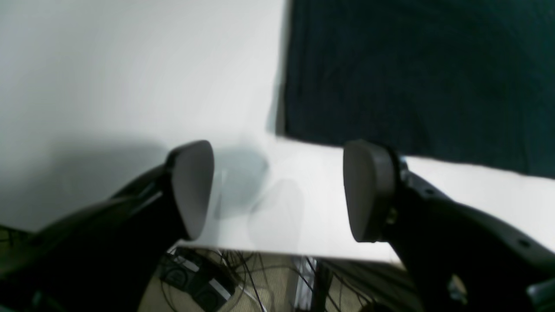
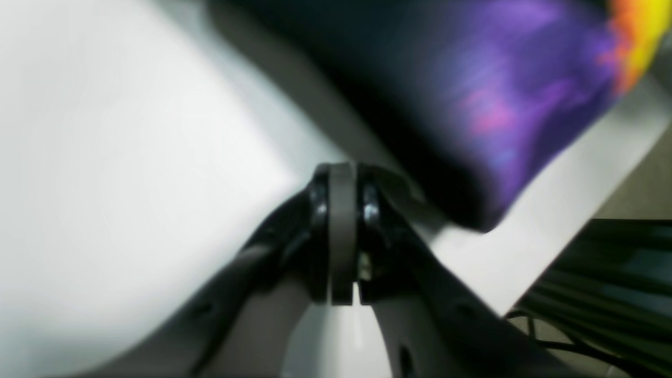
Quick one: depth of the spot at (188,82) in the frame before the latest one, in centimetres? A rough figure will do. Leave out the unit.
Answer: 14
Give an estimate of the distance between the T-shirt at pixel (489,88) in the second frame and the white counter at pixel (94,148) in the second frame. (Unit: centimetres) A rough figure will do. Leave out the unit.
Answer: 13
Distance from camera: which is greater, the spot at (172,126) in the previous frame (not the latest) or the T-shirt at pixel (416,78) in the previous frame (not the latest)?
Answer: T-shirt at pixel (416,78) in the previous frame (not the latest)
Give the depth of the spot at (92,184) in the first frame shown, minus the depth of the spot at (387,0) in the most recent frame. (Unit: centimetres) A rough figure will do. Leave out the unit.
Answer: 4
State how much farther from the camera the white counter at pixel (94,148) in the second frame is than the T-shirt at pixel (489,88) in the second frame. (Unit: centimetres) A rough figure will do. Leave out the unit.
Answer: 2
